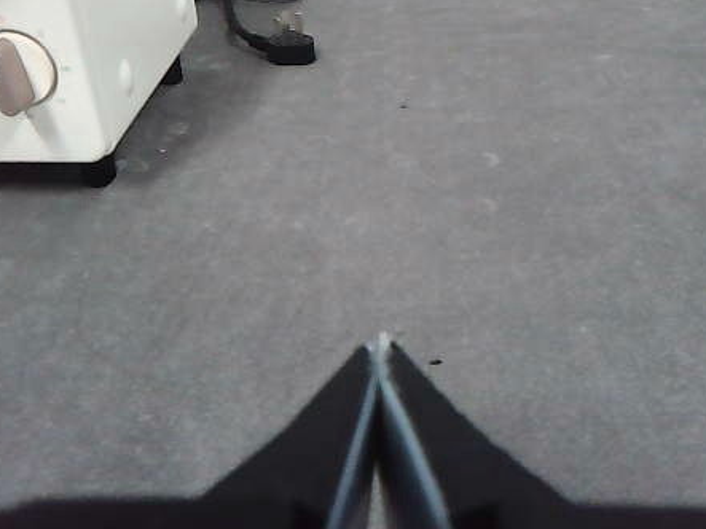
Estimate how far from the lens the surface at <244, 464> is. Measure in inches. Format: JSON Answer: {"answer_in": 3.5}
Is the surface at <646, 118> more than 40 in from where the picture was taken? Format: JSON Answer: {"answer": false}
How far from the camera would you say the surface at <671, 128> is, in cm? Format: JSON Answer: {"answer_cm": 44.7}
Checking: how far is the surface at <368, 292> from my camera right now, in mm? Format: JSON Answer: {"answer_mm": 329}
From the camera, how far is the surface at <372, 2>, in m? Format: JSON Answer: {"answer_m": 0.667}
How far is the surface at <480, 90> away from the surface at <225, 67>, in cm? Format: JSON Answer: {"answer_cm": 19.5}
